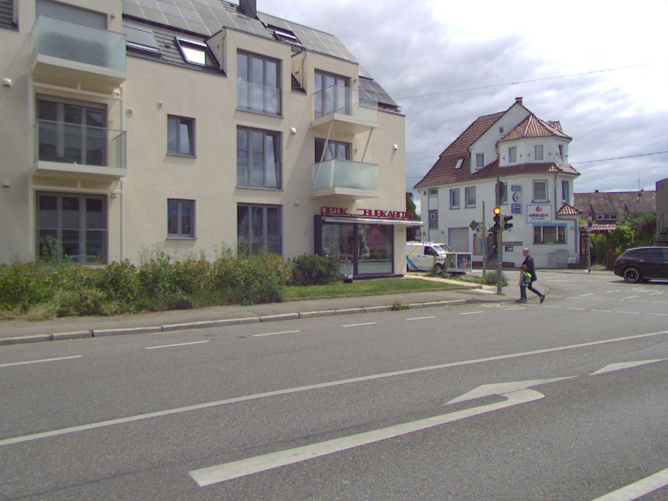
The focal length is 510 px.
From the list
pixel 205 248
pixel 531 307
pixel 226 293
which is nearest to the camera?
pixel 226 293

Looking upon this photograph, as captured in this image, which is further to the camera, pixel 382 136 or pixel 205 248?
pixel 382 136

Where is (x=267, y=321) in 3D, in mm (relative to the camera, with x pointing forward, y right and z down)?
(10772, -1426, 1448)

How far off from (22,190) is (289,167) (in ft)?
30.8

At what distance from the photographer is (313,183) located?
20.5 metres

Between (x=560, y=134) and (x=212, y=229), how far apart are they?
113 ft

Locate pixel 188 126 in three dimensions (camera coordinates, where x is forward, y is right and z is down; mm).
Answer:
(17612, -5136, -4192)

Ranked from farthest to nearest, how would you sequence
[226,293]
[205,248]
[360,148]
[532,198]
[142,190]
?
1. [532,198]
2. [360,148]
3. [205,248]
4. [142,190]
5. [226,293]

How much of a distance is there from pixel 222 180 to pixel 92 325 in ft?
31.4

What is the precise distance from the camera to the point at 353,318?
11.6 m

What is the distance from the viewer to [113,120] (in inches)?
619

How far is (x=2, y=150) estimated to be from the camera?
45.4 ft

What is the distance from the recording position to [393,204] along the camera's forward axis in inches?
936

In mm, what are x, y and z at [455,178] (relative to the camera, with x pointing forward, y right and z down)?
(46117, 10808, -6226)

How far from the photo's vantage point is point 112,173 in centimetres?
1491

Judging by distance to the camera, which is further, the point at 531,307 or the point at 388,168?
the point at 388,168

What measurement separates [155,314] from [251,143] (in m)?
12.2

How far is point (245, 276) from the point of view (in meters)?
13.7

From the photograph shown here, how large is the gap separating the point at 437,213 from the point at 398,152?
25.2 m

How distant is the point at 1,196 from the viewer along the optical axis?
13.8m

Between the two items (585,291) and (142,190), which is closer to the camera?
(142,190)

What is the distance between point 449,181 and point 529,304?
33457 mm

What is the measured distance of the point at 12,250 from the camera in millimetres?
13989
